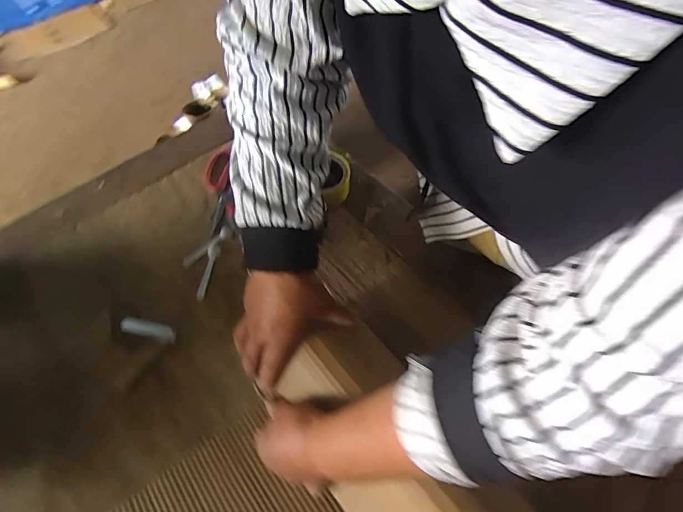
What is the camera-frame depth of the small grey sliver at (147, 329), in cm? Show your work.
Edge pixels: (119, 322), (175, 336)
Physical span across the line of sight: about 8.3 cm
Span in the image = sqrt((175 - 119)^2 + (336 - 322)^2) = 58 px
Focal length: about 410 px
Depth = focal length * physical span / span in the image = 410 * 8.3 / 58 = 58.7 cm
